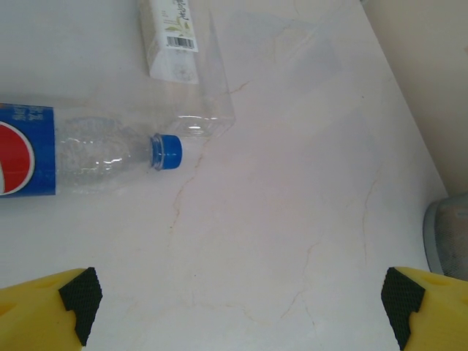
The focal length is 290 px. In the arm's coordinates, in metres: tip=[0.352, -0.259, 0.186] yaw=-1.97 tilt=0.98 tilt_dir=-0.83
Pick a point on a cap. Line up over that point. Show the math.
Cap: pixel (166, 145)
Spot straight below the gripper: (127, 291)
Error right in the picture ≈ 0.007 m
Error up in the picture ≈ 0.110 m
Picture right, in the arm's axes = (cos(yaw), sin(yaw)) = (cos(-1.97), sin(-1.97)) = (-0.389, -0.921)
Picture up, in the arm's axes = (-sin(yaw), cos(yaw)) = (0.921, -0.389)
Move = error right * picture right + error up * picture up = 0.007 * (-0.389, -0.921) + 0.110 * (0.921, -0.389) = (0.099, -0.049) m
Target = tip + move = (0.352, -0.259) + (0.099, -0.049) = (0.451, -0.308) m
Distance to move = sqrt(0.099^2 + (-0.049)^2) = 0.110 m
Lined up before the move (within 0.02 m)? 0.110 >= 0.02, so no
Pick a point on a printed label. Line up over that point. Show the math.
Printed label: pixel (26, 126)
Spot straight below the gripper: (127, 291)
Error right in the picture ≈ -0.086 m
Error up in the picture ≈ 0.095 m
Picture right, in the arm's axes = (cos(yaw), sin(yaw)) = (cos(-1.97), sin(-1.97)) = (-0.389, -0.921)
Picture up, in the arm's axes = (-sin(yaw), cos(yaw)) = (0.921, -0.389)
Move = error right * picture right + error up * picture up = -0.086 * (-0.389, -0.921) + 0.095 * (0.921, -0.389) = (0.121, 0.042) m
Target = tip + move = (0.352, -0.259) + (0.121, 0.042) = (0.473, -0.217) m
Distance to move = sqrt(0.121^2 + 0.042^2) = 0.128 m
Lined up before the move (within 0.02 m)? 0.128 >= 0.02, so no
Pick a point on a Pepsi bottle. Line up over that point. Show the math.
Pepsi bottle: pixel (75, 153)
Spot straight below the gripper: (127, 291)
Error right in the picture ≈ -0.056 m
Error up in the picture ≈ 0.086 m
Picture right, in the arm's axes = (cos(yaw), sin(yaw)) = (cos(-1.97), sin(-1.97)) = (-0.389, -0.921)
Picture up, in the arm's axes = (-sin(yaw), cos(yaw)) = (0.921, -0.389)
Move = error right * picture right + error up * picture up = -0.056 * (-0.389, -0.921) + 0.086 * (0.921, -0.389) = (0.101, 0.018) m
Target = tip + move = (0.352, -0.259) + (0.101, 0.018) = (0.453, -0.241) m
Distance to move = sqrt(0.101^2 + 0.018^2) = 0.103 m
Lined up before the move (within 0.02 m)? 0.103 >= 0.02, so no
